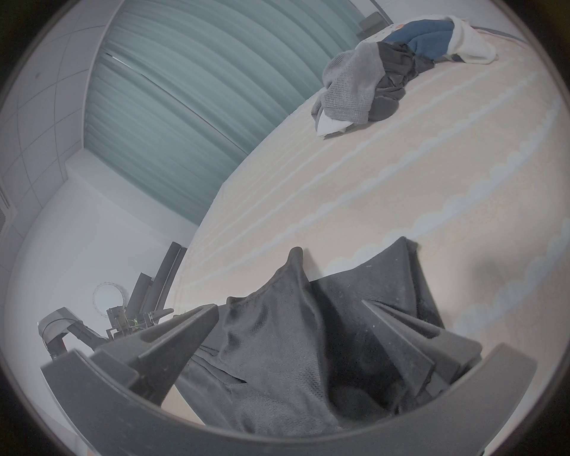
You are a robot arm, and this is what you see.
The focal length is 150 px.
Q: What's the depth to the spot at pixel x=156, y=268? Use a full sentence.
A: The spot at pixel x=156, y=268 is at a depth of 185.0 centimetres.
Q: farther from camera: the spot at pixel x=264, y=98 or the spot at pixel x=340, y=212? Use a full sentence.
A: Comparing the spot at pixel x=340, y=212 and the spot at pixel x=264, y=98, the more distant object is the spot at pixel x=264, y=98.
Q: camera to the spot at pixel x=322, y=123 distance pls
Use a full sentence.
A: From where the picture was taken, the spot at pixel x=322, y=123 is about 27.2 centimetres away.
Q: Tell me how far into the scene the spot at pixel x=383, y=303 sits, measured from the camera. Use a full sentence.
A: Seen from the camera, the spot at pixel x=383, y=303 lies at a depth of 7.9 centimetres.
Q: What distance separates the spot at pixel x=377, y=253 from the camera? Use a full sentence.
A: From the viewpoint of this photo, the spot at pixel x=377, y=253 is 11.4 centimetres away.
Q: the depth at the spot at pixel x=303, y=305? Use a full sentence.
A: The scene depth at the spot at pixel x=303, y=305 is 12.6 centimetres.
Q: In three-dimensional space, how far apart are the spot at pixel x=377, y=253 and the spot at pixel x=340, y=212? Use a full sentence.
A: Going straight from the spot at pixel x=377, y=253 to the spot at pixel x=340, y=212 covers 6.7 centimetres.
